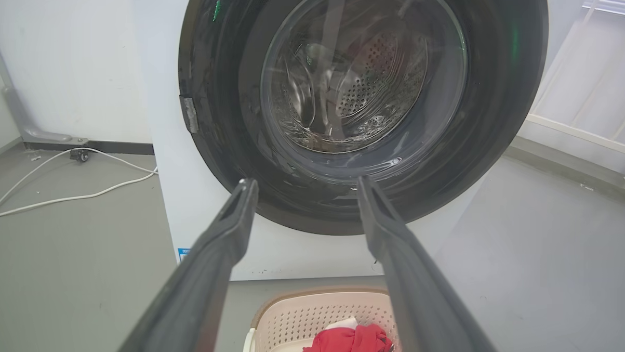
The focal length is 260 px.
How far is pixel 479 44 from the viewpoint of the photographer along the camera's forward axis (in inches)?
13.25

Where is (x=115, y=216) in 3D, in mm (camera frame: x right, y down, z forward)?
(-584, 119, 744)

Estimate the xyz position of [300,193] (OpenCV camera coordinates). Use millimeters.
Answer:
(-20, 31, 446)

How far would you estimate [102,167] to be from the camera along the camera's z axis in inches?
36.41

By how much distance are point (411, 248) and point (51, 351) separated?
0.714 meters

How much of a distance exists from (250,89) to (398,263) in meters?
0.332

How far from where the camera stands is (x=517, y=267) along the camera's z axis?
77.8cm

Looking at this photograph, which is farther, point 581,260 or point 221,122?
point 581,260

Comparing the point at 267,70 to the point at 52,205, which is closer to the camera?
the point at 267,70

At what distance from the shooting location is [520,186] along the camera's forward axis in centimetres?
120.1

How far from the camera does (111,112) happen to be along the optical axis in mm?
927

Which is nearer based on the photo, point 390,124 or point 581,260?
point 390,124

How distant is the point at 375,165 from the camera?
474 millimetres

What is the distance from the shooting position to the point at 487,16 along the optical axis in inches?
12.38

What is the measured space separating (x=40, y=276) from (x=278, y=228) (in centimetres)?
58.1

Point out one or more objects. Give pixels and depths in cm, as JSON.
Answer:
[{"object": "basket", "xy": [314, 314], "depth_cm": 50.5}]

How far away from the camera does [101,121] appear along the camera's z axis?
0.938m

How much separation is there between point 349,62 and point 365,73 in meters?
0.034
